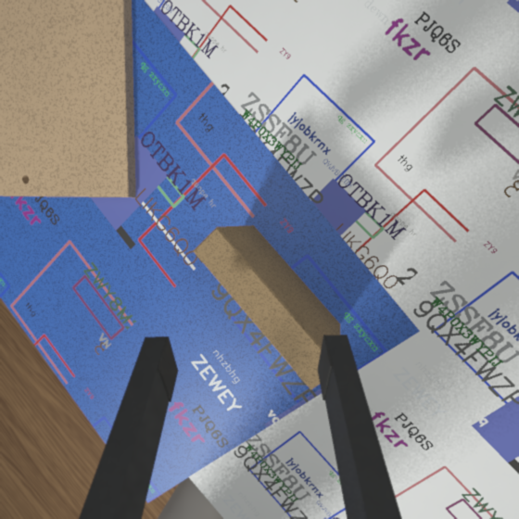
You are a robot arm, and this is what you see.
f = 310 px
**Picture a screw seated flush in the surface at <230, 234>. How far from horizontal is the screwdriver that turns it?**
around 1 deg

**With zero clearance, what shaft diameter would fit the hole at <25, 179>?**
around 0.8 cm

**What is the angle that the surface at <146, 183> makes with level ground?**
around 0 deg

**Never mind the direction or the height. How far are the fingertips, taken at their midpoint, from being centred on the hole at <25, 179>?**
around 24.5 cm

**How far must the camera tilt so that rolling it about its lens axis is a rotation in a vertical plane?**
around 74 deg

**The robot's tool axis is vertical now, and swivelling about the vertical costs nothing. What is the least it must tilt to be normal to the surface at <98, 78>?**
around 0 deg

